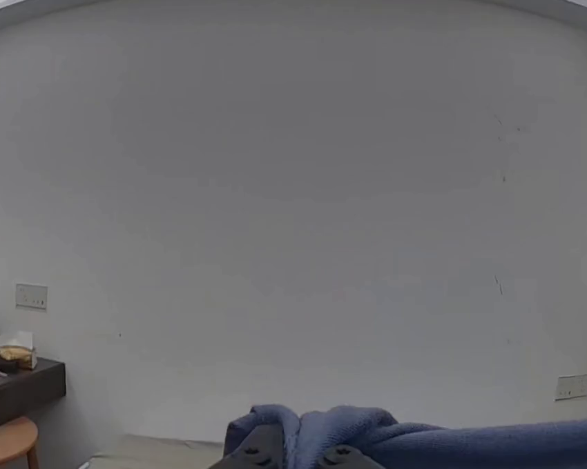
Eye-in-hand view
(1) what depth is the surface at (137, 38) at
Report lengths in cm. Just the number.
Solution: 146.9
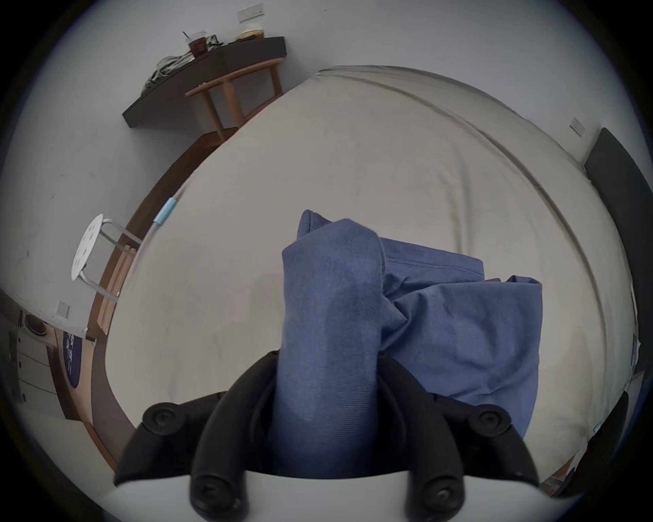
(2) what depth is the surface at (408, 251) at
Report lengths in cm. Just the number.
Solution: 16.1
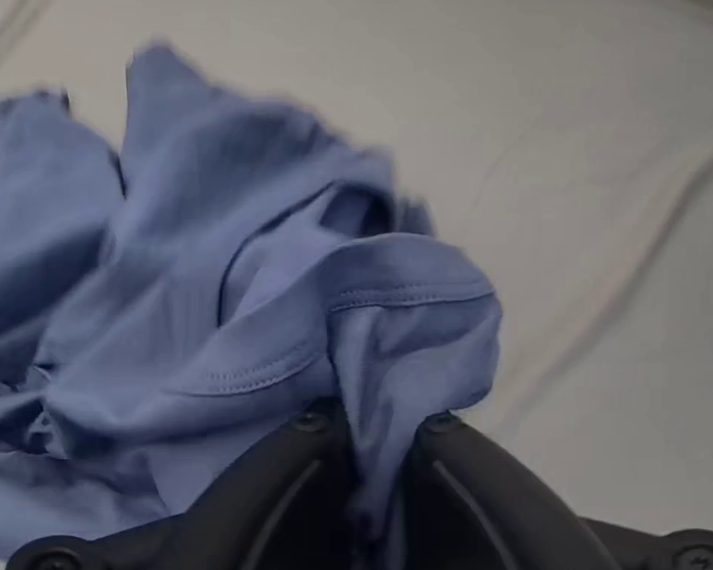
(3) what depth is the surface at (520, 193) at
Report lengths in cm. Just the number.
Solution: 26.2
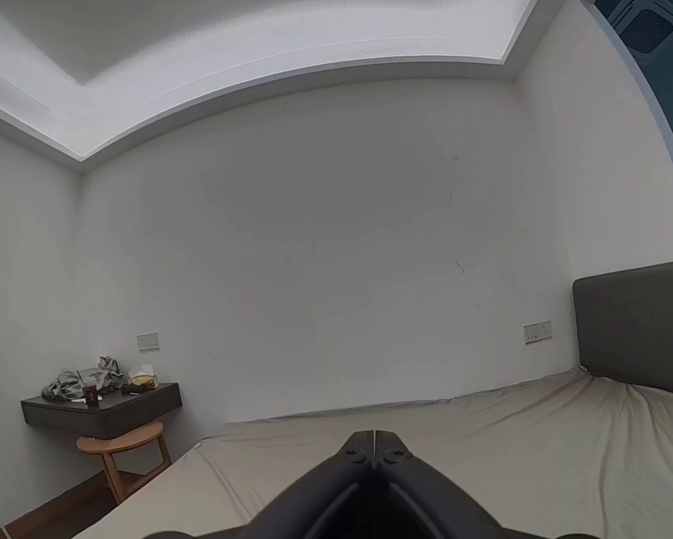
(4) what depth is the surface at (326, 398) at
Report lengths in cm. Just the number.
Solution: 142.1
